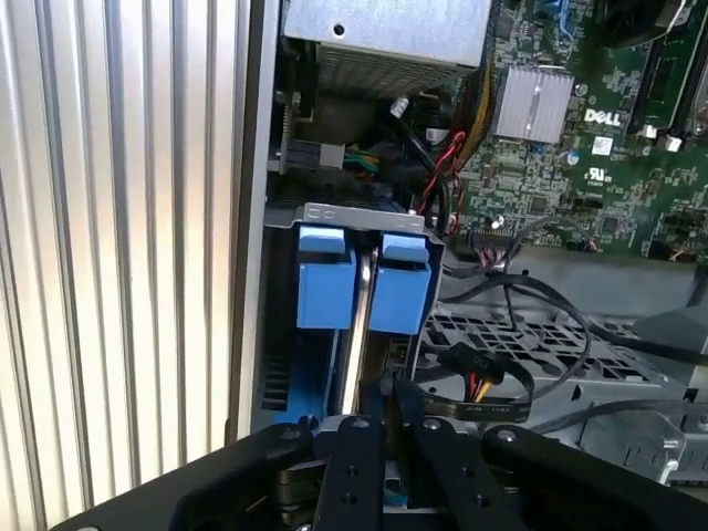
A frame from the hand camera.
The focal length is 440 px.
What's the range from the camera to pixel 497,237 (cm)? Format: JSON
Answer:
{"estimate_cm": 30.9}
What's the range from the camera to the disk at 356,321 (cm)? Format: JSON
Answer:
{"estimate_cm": 17.7}
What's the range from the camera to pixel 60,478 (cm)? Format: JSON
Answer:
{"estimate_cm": 37.2}
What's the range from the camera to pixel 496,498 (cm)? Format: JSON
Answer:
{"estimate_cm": 7.6}
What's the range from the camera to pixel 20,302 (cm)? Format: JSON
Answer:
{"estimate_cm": 32.2}
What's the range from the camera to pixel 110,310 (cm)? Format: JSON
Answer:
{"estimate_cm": 33.1}
